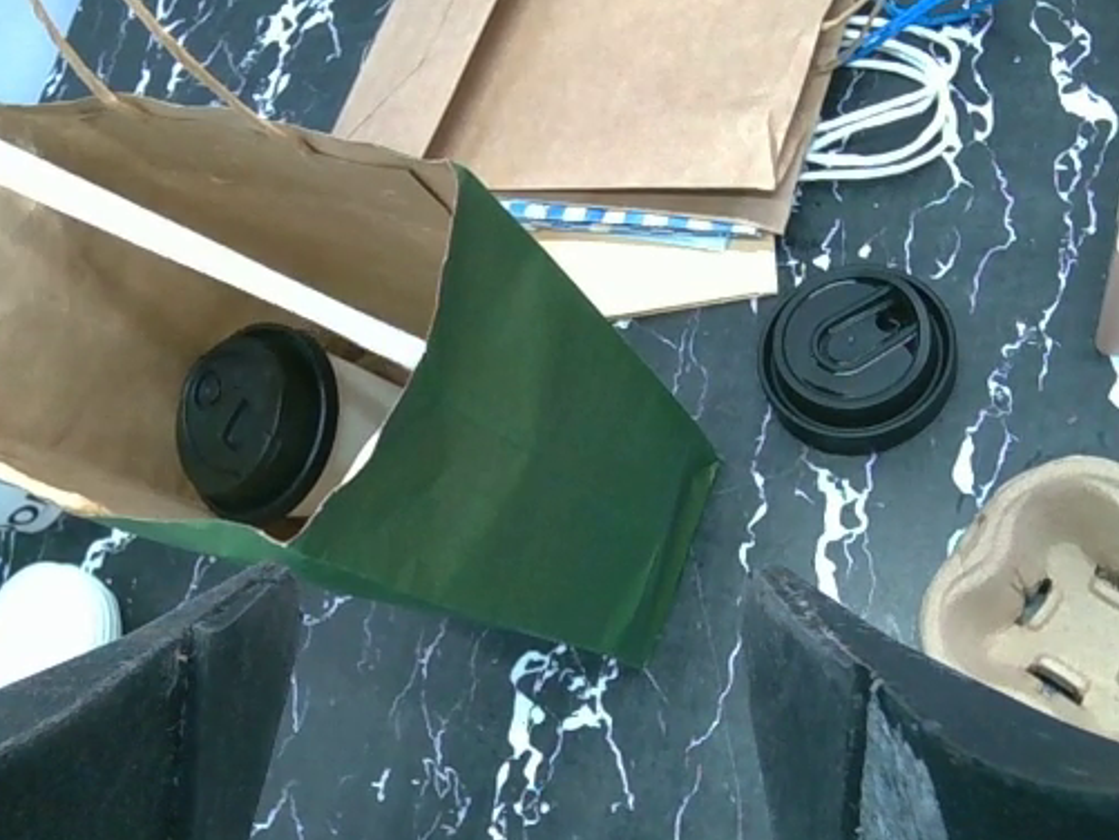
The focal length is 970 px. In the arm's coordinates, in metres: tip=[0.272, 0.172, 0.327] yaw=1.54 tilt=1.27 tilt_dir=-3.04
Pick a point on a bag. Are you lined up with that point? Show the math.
Bag: at (510, 521)
Spot straight below the gripper: (834, 748)
Gap right in the picture ≈ -0.069 m
Gap up in the picture ≈ 0.060 m
Picture right, in the arm's axes = (cos(yaw), sin(yaw)) = (cos(1.54), sin(1.54)) = (0.031, 1.000)
Picture up, in the arm's axes = (-sin(yaw), cos(yaw)) = (-1.000, 0.031)
Move = gap right × picture right + gap up × picture up = -0.069 × (0.031, 1.000) + 0.060 × (-1.000, 0.031) = (-0.062, -0.067) m
Goal = tip + move = (0.272, 0.172) + (-0.062, -0.067) = (0.210, 0.105) m
Length of the move = √((-0.062)² + (-0.067)²) = 0.091 m
Lined up (within 0.02 m)? 0.091 ≥ 0.02, so no
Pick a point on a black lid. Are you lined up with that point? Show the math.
Black lid: at (858, 331)
Spot straight below the gripper: (834, 748)
Gap right in the picture ≈ 0.035 m
Gap up in the picture ≈ 0.179 m
Picture right, in the arm's axes = (cos(yaw), sin(yaw)) = (cos(1.54), sin(1.54)) = (0.031, 1.000)
Picture up, in the arm's axes = (-sin(yaw), cos(yaw)) = (-1.000, 0.031)
Move = gap right × picture right + gap up × picture up = 0.035 × (0.031, 1.000) + 0.179 × (-1.000, 0.031) = (-0.178, 0.041) m
Goal = tip + move = (0.272, 0.172) + (-0.178, 0.041) = (0.094, 0.213) m
Length of the move = √((-0.178)² + 0.041²) = 0.183 m
Lined up (within 0.02 m)? 0.183 ≥ 0.02, so no
